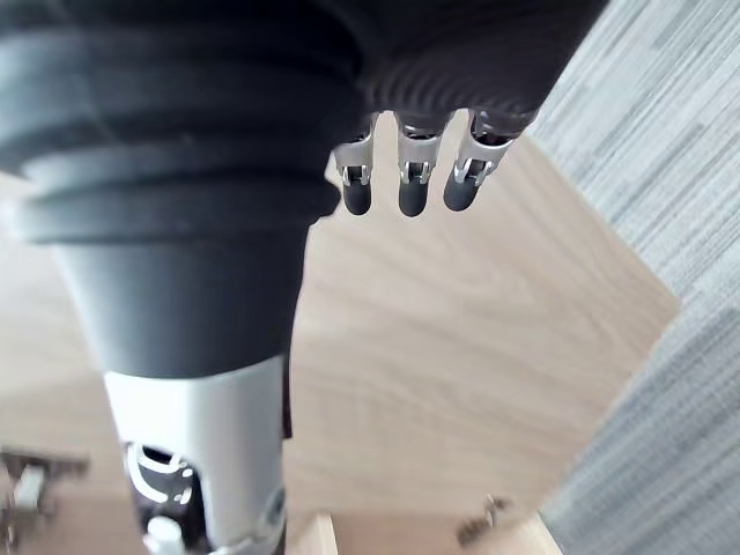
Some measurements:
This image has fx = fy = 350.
Input: How far away from the viewer does the spot at column 594, row 272 sit?
Output: 46.5 cm
Input: From the camera's point of view, is the spot at column 259, row 111 more than 2 cm away? Answer yes or no.
Output: yes
Input: Estimate the distance between the camera and the spot at column 319, row 319.
Output: 34.1 cm
Input: The spot at column 316, row 494 and the spot at column 679, row 352: which one is nearer to the camera?
Output: the spot at column 316, row 494
Input: Depth of the spot at column 496, row 106 from the viewer?
Output: 8.8 cm
Input: What depth does the camera see the spot at column 700, row 23 at?
Output: 68.1 cm
Input: Work out how far the spot at column 316, row 494 is from the spot at column 700, row 23.
Output: 112.7 cm
